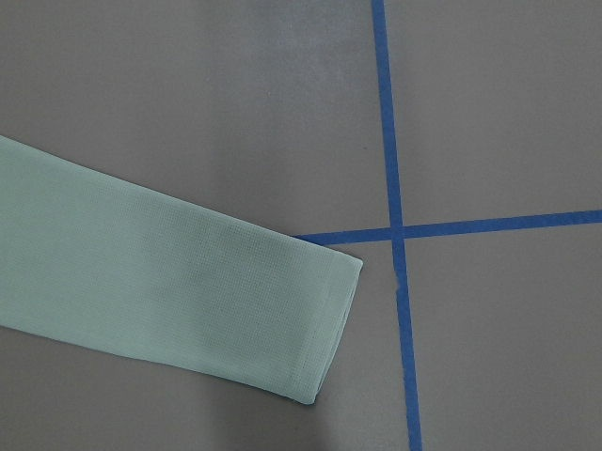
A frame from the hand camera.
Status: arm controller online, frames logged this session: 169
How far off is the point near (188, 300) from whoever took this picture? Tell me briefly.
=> It's about 363 mm away.
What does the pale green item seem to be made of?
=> It seems to be made of woven fabric.
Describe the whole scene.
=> A pale green piece of fabric with a hemmed end reaches in from the left side over a plain grey surface. Two blue lines on the surface cross each other to the right of the fabric. Nothing else is lying on the surface.
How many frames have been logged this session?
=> 169 frames
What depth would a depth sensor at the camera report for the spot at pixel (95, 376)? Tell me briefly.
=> 367 mm, roughly.
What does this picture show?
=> It shows a strip of light green cloth lying on a grey surface marked with crossing blue lines.
